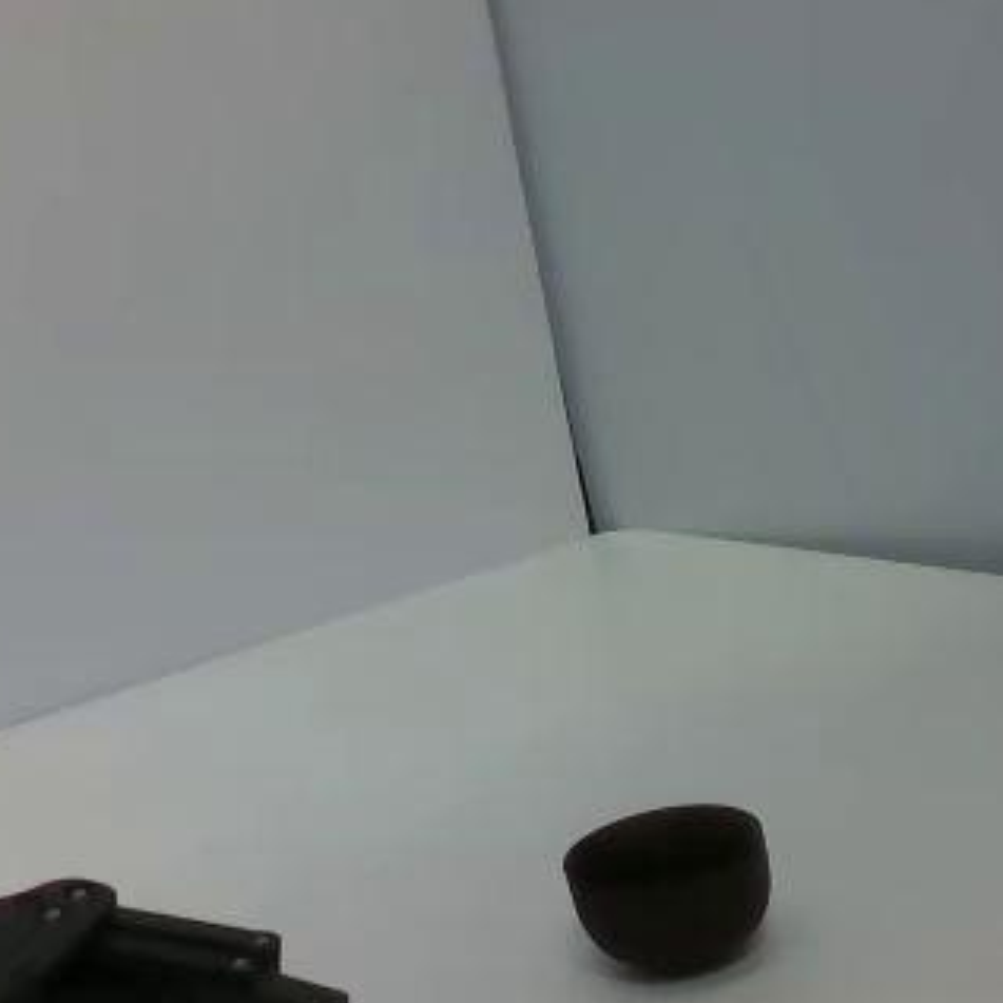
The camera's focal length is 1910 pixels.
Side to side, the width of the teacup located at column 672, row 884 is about 0.049 m.
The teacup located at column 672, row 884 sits 0.460 m from the camera.
